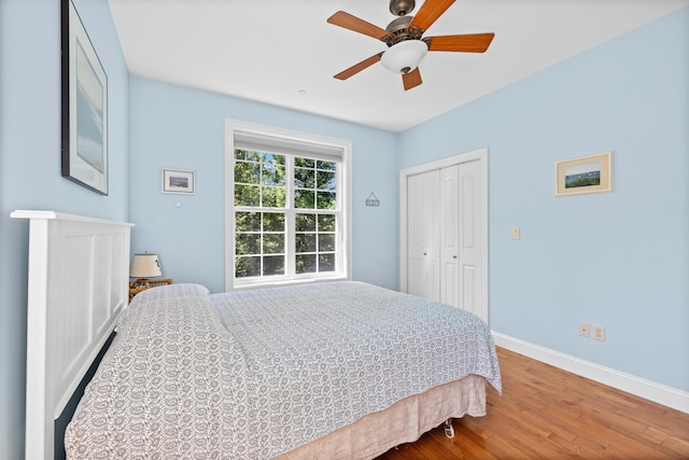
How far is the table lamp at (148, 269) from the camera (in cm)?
261.3
